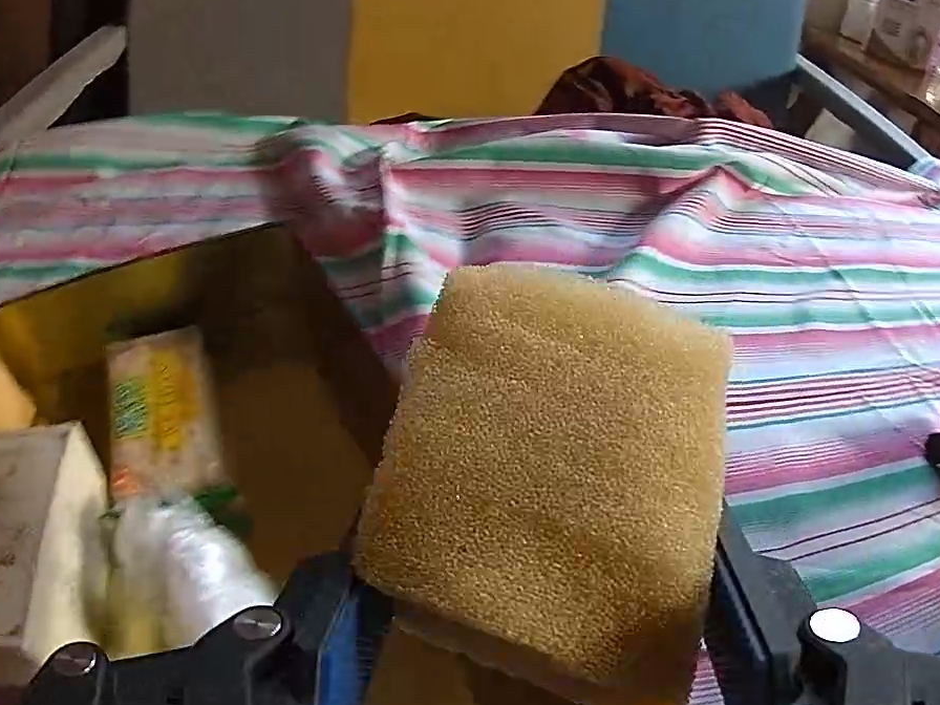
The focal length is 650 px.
toward the sponge located at 542,506, the camera-relative depth direction for the white carton located at 23,539: closer
In this picture, the sponge located at 542,506 is positioned, with respect to the white carton located at 23,539, to the right.
